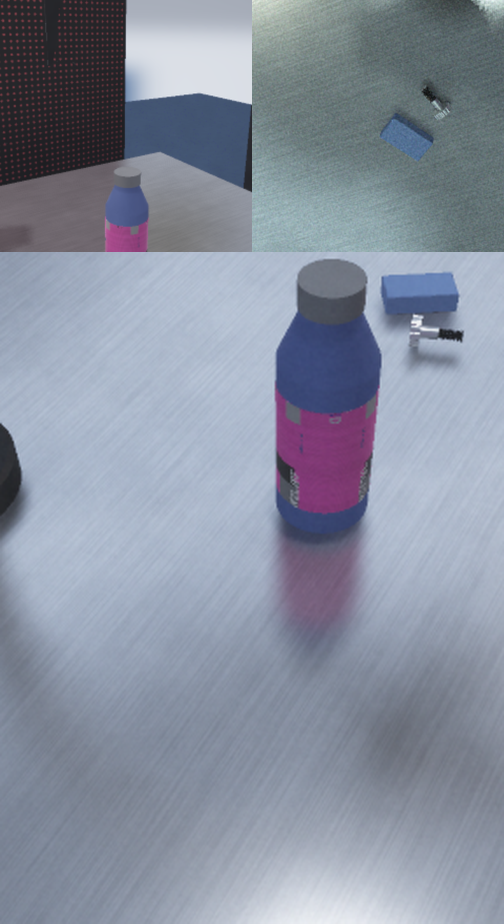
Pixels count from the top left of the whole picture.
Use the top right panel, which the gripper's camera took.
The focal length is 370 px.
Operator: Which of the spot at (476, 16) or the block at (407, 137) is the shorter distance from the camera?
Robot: The spot at (476, 16) is closer.
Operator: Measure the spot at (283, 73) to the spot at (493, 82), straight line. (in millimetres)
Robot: Roughly 195 millimetres.
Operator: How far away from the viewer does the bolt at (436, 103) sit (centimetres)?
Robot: It's about 34.1 centimetres away.
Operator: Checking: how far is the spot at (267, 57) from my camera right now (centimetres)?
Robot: Maybe 36.4 centimetres.
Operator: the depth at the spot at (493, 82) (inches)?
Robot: 13.2 inches from the camera.
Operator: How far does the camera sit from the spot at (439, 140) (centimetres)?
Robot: About 37.1 centimetres from the camera.
